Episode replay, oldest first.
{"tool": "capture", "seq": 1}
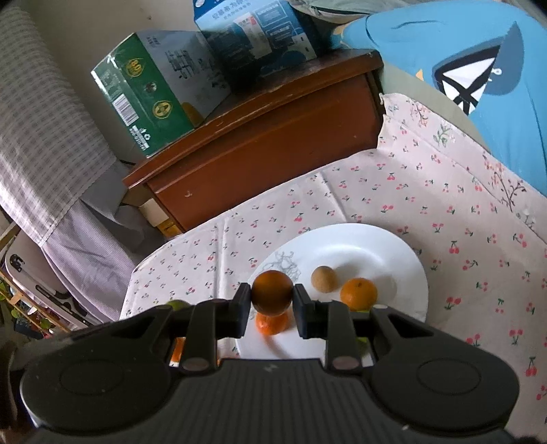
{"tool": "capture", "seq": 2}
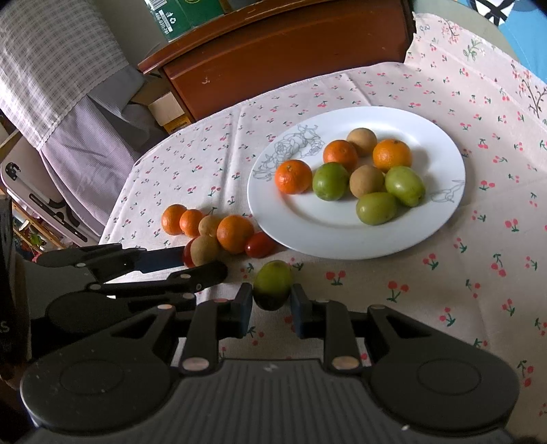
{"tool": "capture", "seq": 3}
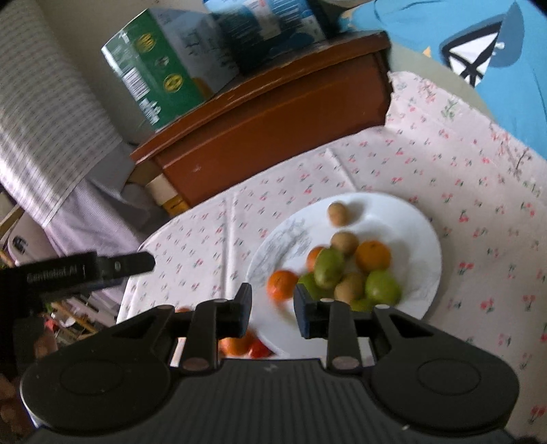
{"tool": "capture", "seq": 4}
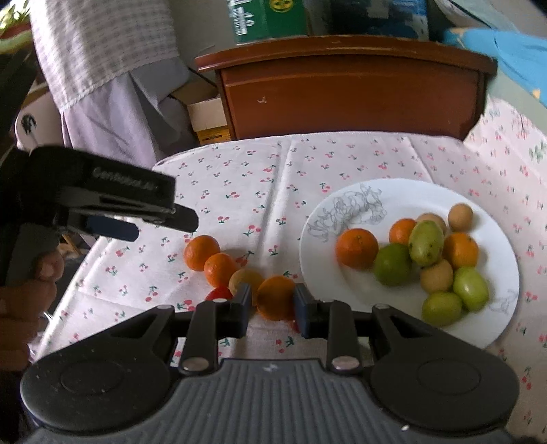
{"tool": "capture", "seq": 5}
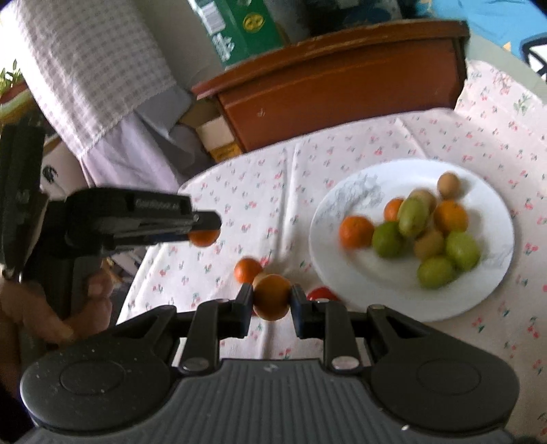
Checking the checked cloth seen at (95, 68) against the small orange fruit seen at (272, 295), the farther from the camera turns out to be the checked cloth.
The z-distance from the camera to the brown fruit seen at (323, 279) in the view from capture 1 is 24.3 cm.
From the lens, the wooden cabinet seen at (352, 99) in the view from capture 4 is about 33.8 cm away.
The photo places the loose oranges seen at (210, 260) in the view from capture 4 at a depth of 19.6 cm.
